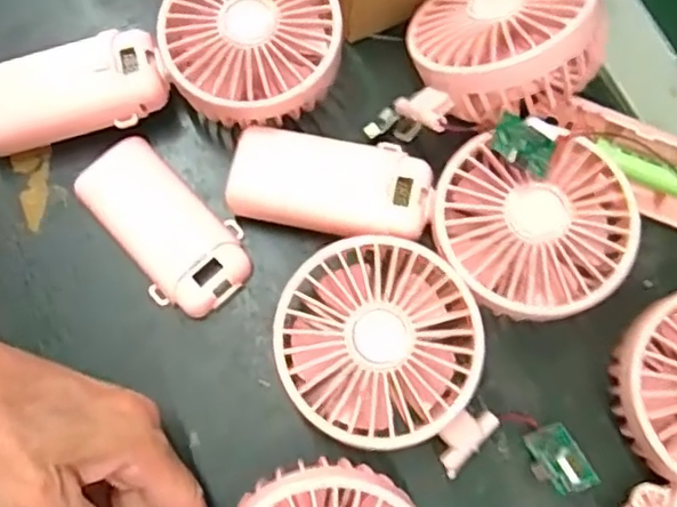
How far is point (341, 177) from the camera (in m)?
0.332
